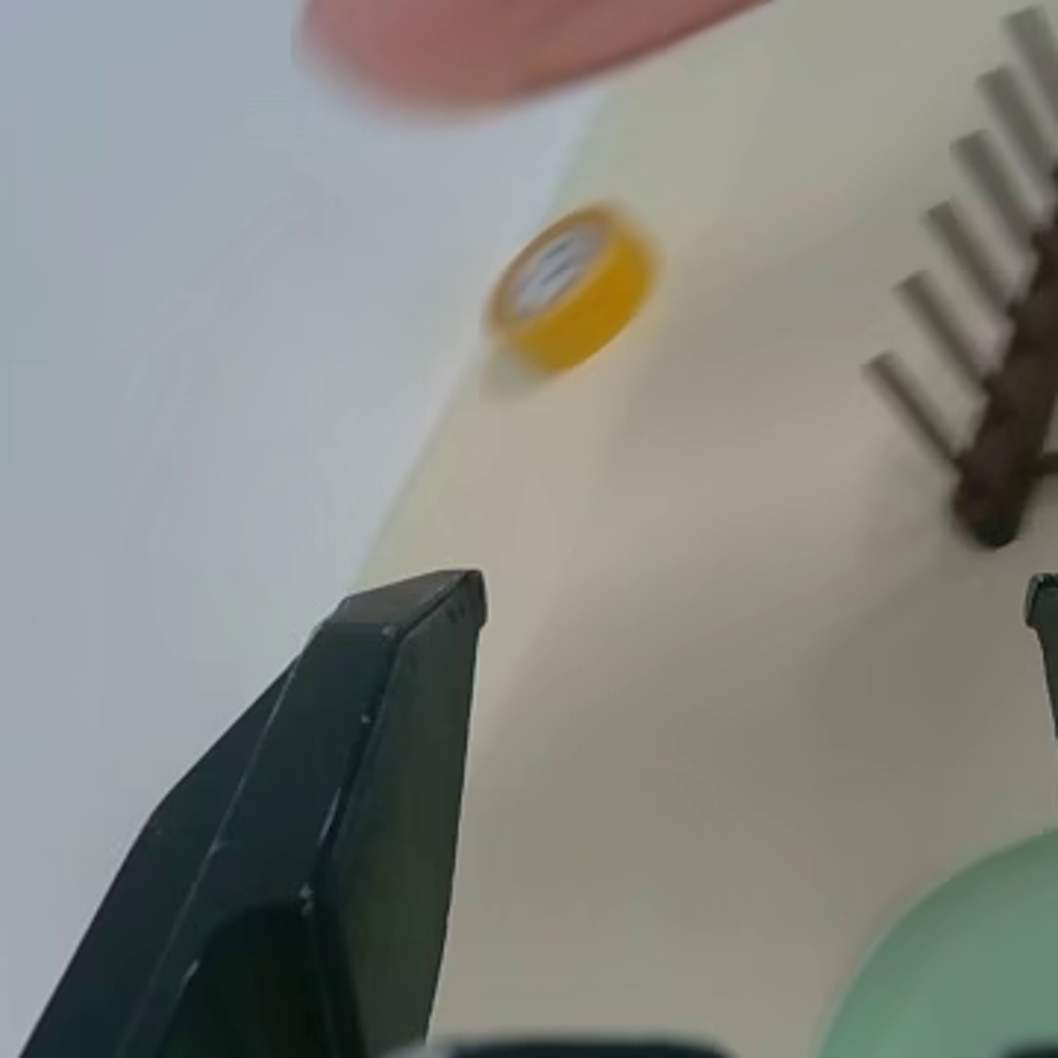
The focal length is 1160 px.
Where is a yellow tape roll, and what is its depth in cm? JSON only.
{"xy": [565, 298], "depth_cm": 67.5}
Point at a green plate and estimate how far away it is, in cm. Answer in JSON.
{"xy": [991, 968], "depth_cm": 33.0}
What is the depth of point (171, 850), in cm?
6.3
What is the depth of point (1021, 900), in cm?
33.5
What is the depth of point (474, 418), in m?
0.734
